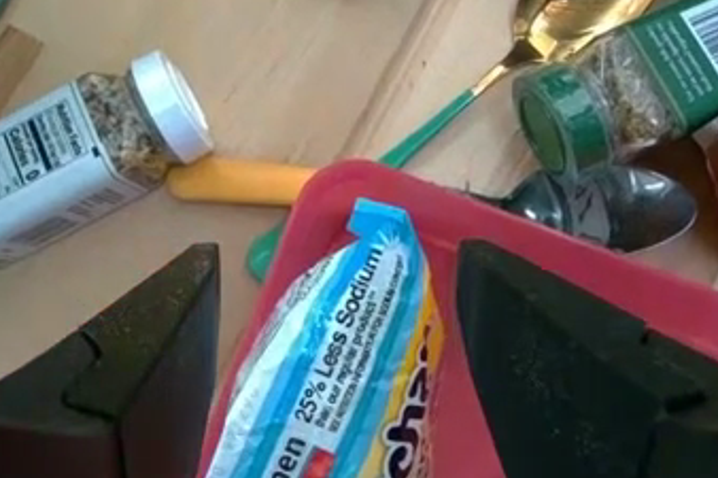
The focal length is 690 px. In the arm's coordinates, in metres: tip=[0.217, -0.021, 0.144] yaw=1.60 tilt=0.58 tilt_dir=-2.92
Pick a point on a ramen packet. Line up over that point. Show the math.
Ramen packet: pixel (321, 377)
Spot straight below the gripper: (349, 279)
Error right in the image ≈ -0.008 m
Error up in the image ≈ -0.022 m
Image right, in the arm's axes = (cos(yaw), sin(yaw)) = (cos(1.60), sin(1.60)) = (-0.029, 1.000)
Image up, in the arm's axes = (-sin(yaw), cos(yaw)) = (-1.000, -0.029)
Move = error right * image right + error up * image up = -0.008 * (-0.029, 1.000) + (-0.022) * (-1.000, -0.029) = (0.022, -0.007) m
Target = tip + move = (0.217, -0.021) + (0.022, -0.007) = (0.239, -0.028) m
Length of the move = sqrt(0.022^2 + (-0.007)^2) = 0.023 m
Lined up already (within 0.02 m)? 0.023 >= 0.02, so no
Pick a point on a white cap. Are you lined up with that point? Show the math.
White cap: pixel (171, 109)
Spot straight below the gripper: (349, 279)
Error right in the image ≈ -0.065 m
Error up in the image ≈ 0.064 m
Image right, in the arm's axes = (cos(yaw), sin(yaw)) = (cos(1.60), sin(1.60)) = (-0.029, 1.000)
Image up, in the arm's axes = (-sin(yaw), cos(yaw)) = (-1.000, -0.029)
Move = error right * image right + error up * image up = -0.065 * (-0.029, 1.000) + 0.064 * (-1.000, -0.029) = (-0.062, -0.067) m
Target = tip + move = (0.217, -0.021) + (-0.062, -0.067) = (0.155, -0.088) m
Length of the move = sqrt((-0.062)^2 + (-0.067)^2) = 0.091 m
Lined up (within 0.02 m)? 0.091 >= 0.02, so no
